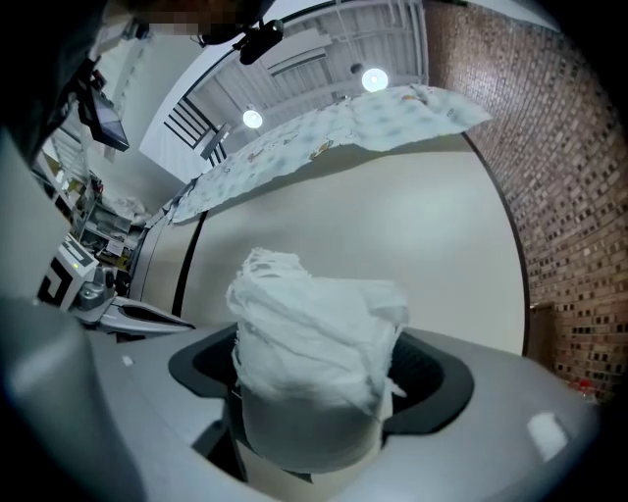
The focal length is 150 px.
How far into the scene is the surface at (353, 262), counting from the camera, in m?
The range from the camera to the surface at (353, 262) is 0.203 metres.
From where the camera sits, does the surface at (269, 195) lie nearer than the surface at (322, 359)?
nope
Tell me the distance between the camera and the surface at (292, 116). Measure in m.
The z-distance from the camera to the surface at (292, 116) is 2.597 metres.
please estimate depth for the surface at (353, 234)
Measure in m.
As far as I can tell, the surface at (353, 234) is 0.218 metres from the camera.
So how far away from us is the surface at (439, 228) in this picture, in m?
Looking through the camera, the surface at (439, 228) is about 0.164 metres away.
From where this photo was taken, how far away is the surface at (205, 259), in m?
The camera is separated from the surface at (205, 259) by 0.403 metres.
